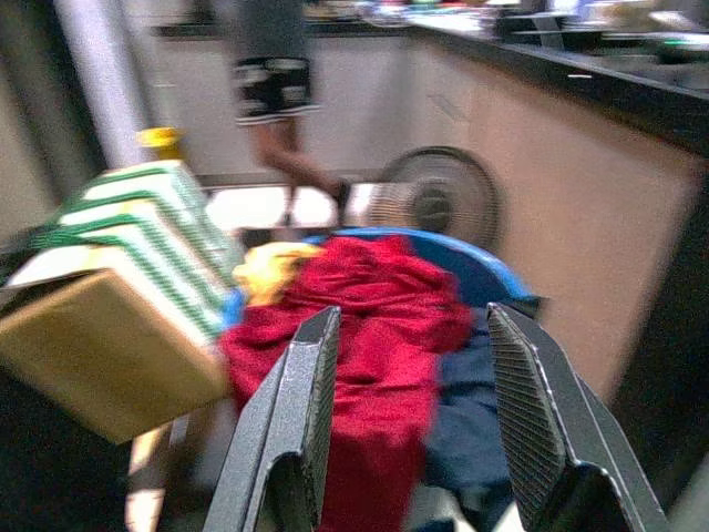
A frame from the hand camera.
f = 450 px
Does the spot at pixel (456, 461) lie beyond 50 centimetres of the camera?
No.
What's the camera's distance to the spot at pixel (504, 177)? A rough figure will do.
About 101 centimetres.
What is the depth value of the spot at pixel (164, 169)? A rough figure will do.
About 49 centimetres.
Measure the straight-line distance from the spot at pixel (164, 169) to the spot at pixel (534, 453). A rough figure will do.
About 50 centimetres.
